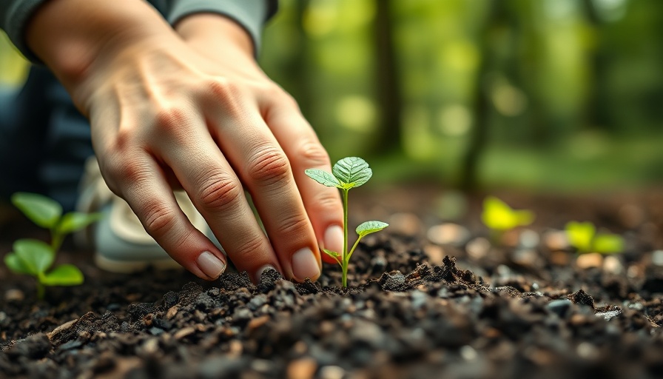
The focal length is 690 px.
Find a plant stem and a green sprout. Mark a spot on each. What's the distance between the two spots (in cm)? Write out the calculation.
Plant stem: at (345, 239), depth ≈ 27.8 cm
Green sprout: at (345, 182), depth ≈ 27.0 cm
Offset across the image ≈ 2.3 cm
Depth offset = 27.8 - 27.0 = 0.8 cm
Straight-line distance = sqrt(offset across the image^2 + depth offset^2) = sqrt(2.3^2 + 0.8^2) = 2.4 cm
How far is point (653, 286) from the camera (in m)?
0.335
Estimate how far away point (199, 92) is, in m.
0.286
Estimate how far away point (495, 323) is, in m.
0.225
